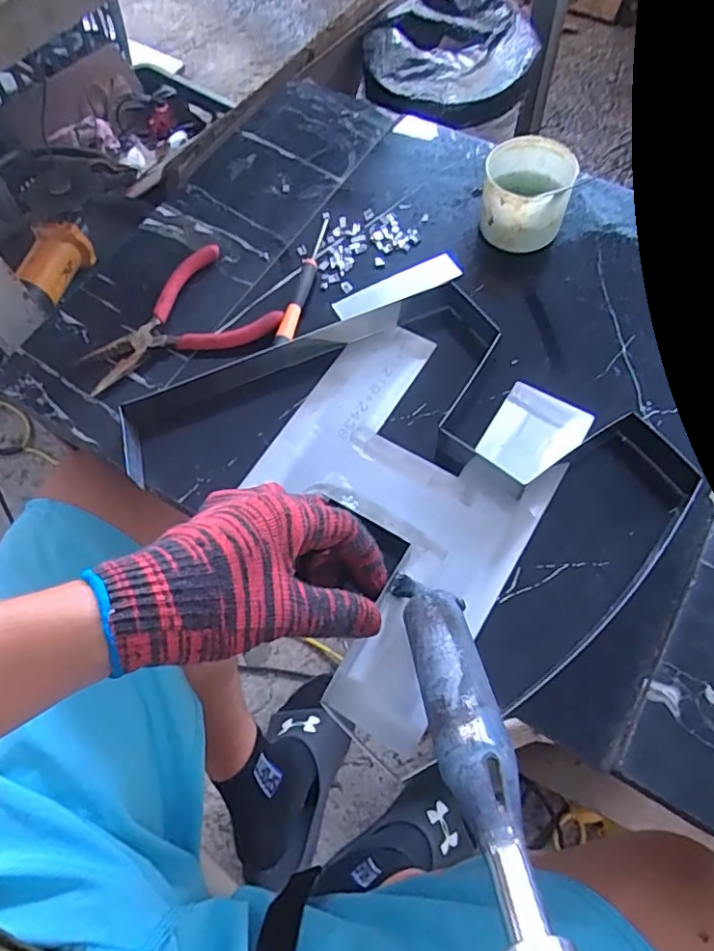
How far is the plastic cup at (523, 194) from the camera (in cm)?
45.4
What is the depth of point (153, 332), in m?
0.443
